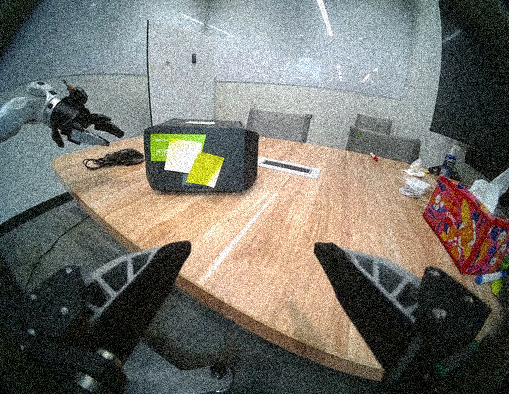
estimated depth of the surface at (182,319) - 89 centimetres
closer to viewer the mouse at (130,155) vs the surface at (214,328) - the mouse at (130,155)
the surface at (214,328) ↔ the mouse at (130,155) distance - 86 centimetres
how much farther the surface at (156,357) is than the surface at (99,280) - 56 centimetres
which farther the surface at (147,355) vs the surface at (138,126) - the surface at (138,126)
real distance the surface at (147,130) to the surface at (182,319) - 91 centimetres
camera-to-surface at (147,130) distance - 44 centimetres
